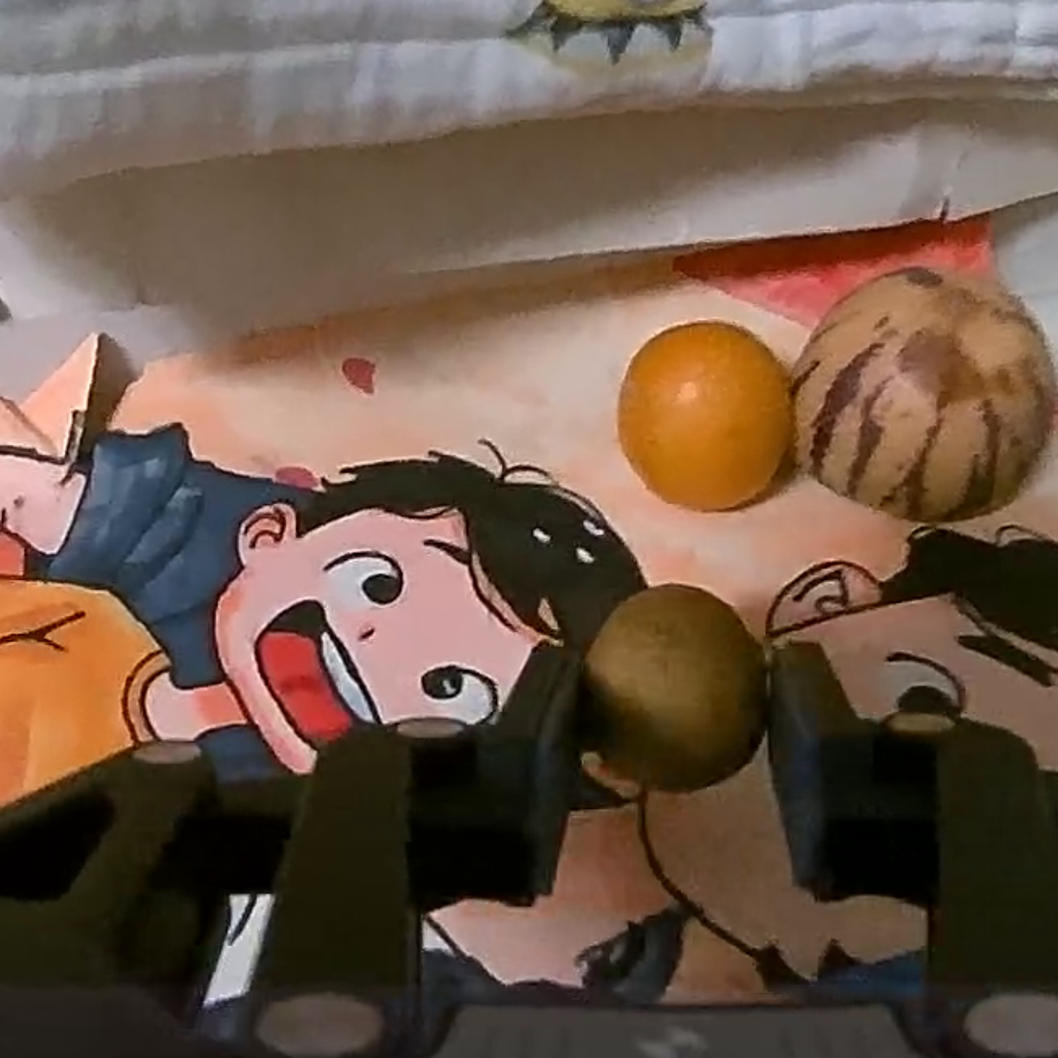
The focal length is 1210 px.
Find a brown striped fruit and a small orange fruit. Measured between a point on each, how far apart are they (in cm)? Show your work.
Brown striped fruit: at (927, 415), depth ≈ 21.4 cm
Small orange fruit: at (704, 415), depth ≈ 22.1 cm
Difference across the image ≈ 4.0 cm
Depth difference = 22.1 - 21.4 = 0.7 cm
Distance = √(difference across the image² + depth difference²) = √(4.0² + 0.7²) = 4.1 cm
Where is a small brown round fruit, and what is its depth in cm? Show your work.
Position in the image: (675, 672)
Opposite edges: (670, 584), (680, 791)
Size in pixels = √((680 - 670)² + (791 - 584)²) = 207 px
True size ≈ 2.9 cm
Distance from the camera = focal length × true size / size in pixels = 1210 × 2.9 / 207 = 17.0 cm
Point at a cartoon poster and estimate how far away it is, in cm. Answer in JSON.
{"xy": [13, 590], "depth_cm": 19.7}
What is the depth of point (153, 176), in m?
0.184
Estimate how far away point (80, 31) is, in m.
0.130
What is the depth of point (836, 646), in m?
0.210
